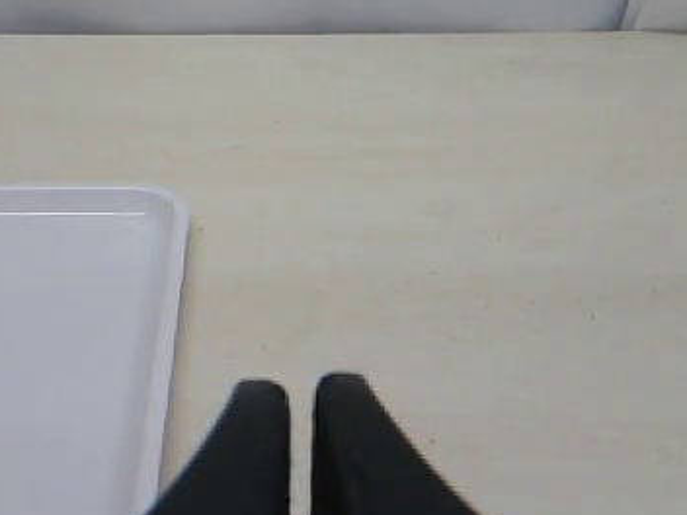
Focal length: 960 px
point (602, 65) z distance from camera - 60.5 cm
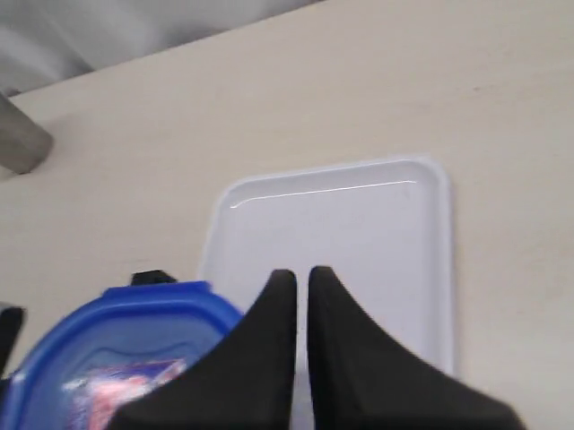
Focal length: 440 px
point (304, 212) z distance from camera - 35.8 cm
